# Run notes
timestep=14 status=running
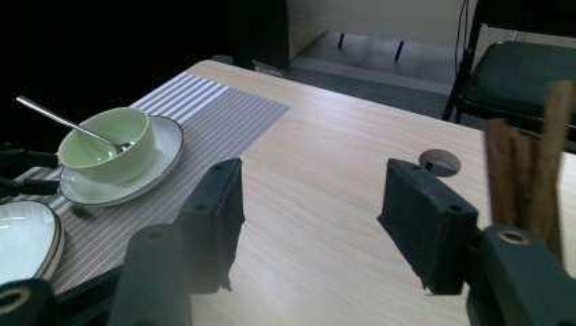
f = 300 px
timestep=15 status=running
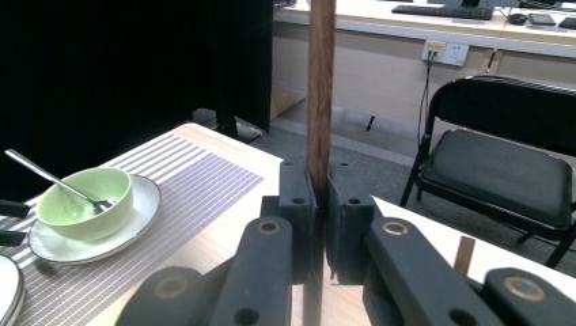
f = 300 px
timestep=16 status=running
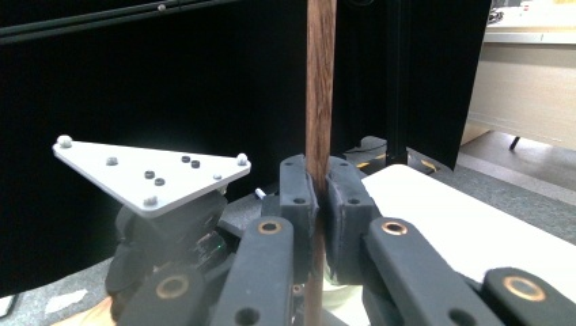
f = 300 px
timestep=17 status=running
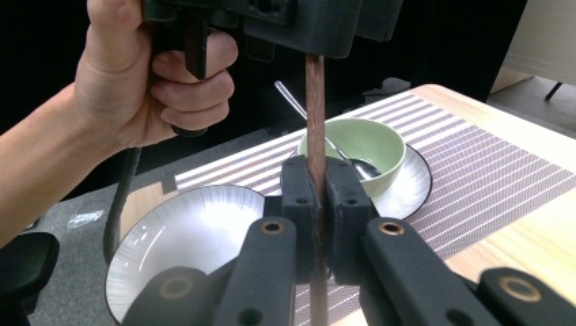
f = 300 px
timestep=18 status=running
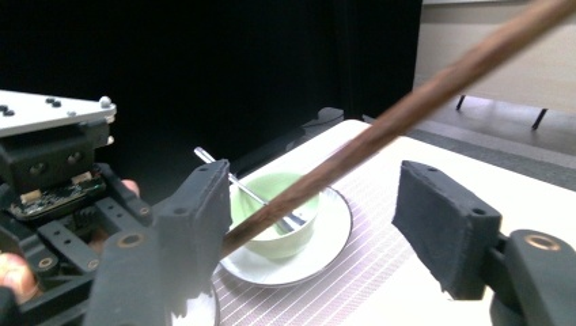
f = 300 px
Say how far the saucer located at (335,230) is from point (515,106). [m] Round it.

1.94

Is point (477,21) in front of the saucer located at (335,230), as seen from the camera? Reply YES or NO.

NO

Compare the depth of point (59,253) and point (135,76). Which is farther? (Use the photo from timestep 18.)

point (135,76)

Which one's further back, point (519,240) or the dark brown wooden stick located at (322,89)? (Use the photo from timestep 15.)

point (519,240)

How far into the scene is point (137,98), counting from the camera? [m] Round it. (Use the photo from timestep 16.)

1.08

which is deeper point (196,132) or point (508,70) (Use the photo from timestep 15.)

point (508,70)

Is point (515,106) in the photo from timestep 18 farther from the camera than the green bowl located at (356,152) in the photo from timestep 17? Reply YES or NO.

YES

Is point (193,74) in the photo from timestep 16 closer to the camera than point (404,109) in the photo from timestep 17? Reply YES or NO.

NO

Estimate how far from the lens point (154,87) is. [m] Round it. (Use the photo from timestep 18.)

1.16

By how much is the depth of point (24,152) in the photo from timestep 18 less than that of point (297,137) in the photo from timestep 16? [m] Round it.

1.40

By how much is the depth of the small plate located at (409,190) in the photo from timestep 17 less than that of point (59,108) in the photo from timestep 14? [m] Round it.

0.85

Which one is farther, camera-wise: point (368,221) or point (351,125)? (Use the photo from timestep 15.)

point (351,125)

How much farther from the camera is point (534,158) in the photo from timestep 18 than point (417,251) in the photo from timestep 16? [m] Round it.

1.30

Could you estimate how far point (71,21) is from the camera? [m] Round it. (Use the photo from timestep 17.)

0.91

